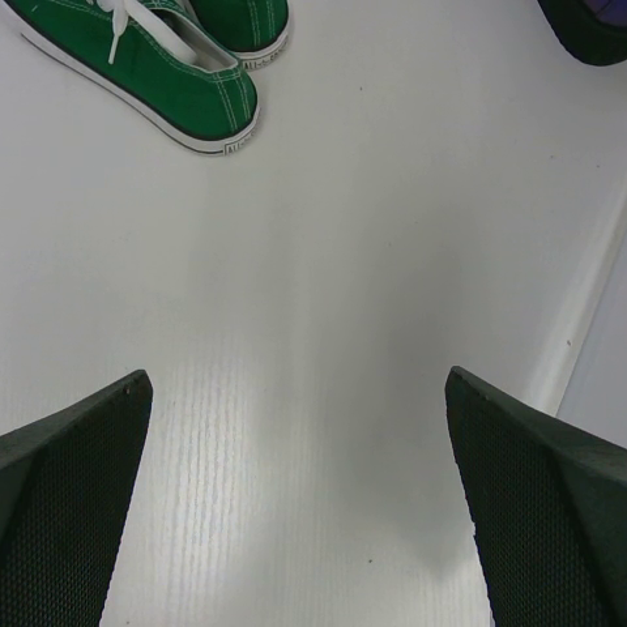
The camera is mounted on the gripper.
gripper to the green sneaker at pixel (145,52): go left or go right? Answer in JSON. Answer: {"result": "left"}
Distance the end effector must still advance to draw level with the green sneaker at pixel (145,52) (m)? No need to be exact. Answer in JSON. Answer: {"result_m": 0.25}
